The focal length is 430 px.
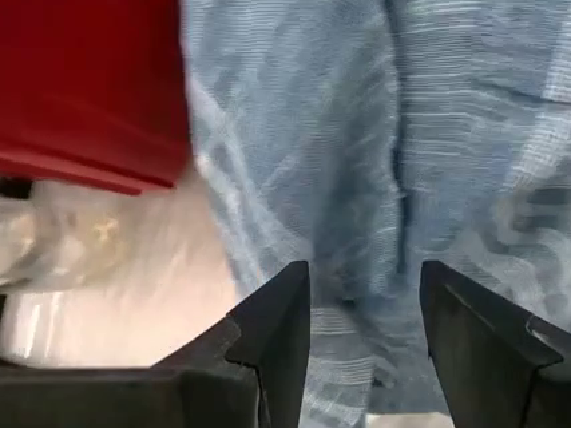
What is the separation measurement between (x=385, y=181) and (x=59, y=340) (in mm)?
384

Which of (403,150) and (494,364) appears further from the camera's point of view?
(403,150)

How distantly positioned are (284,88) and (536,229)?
0.088m

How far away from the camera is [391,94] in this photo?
109 millimetres

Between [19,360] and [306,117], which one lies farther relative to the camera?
[19,360]

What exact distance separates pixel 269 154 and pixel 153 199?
27.5cm

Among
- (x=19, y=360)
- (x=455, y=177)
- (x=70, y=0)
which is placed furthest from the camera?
(x=19, y=360)

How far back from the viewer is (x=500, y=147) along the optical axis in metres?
0.098

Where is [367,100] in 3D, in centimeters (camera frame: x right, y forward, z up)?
(2.1, 11.2, 3.0)

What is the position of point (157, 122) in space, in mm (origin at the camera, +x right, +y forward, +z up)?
(-79, 275, 57)

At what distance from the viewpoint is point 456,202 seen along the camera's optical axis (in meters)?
0.107

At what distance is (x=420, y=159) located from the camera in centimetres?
10.9

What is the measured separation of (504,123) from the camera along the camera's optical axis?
96mm

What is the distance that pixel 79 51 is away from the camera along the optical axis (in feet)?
0.699

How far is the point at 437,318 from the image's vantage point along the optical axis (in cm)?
9.0

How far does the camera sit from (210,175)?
0.464ft

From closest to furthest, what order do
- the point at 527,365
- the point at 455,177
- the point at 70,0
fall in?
the point at 527,365 → the point at 455,177 → the point at 70,0

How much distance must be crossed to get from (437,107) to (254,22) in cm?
5.5

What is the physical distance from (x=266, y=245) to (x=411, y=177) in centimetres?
4.7

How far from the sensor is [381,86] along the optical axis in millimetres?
109

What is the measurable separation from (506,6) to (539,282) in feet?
0.271

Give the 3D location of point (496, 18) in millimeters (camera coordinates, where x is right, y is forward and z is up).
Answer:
(48, 93, 44)

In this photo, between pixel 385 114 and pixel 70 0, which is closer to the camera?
pixel 385 114
